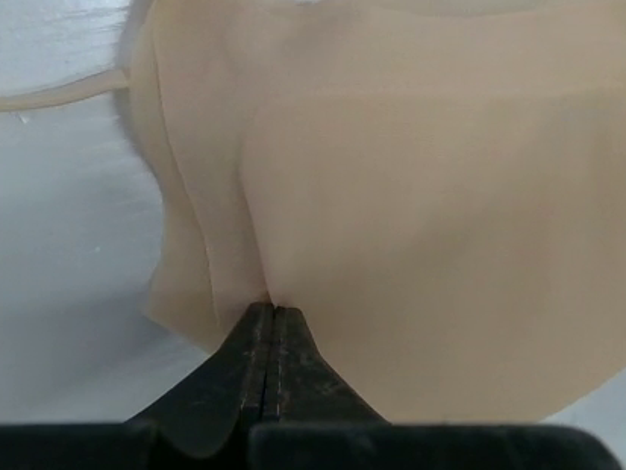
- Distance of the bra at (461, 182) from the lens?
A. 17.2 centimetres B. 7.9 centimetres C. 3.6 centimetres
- A
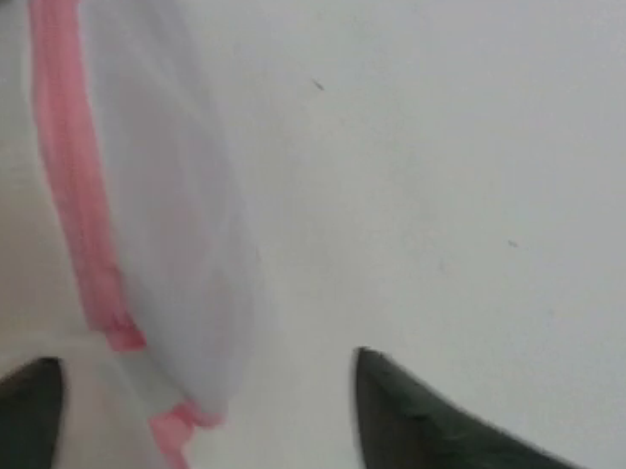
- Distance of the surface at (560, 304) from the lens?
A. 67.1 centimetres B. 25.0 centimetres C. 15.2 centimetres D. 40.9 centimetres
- D
